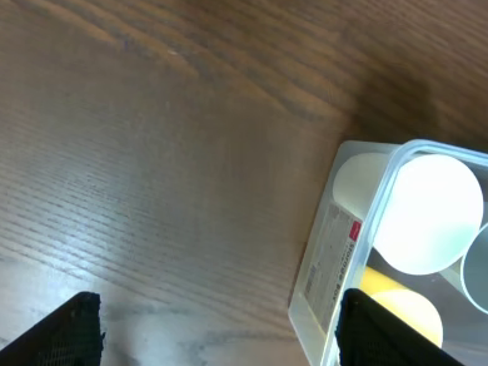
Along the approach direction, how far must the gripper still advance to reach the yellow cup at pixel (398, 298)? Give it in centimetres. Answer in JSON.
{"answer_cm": 13.3}

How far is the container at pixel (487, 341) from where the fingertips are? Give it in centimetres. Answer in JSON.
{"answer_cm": 42.3}

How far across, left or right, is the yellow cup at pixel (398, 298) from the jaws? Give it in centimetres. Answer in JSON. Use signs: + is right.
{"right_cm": 12.5}

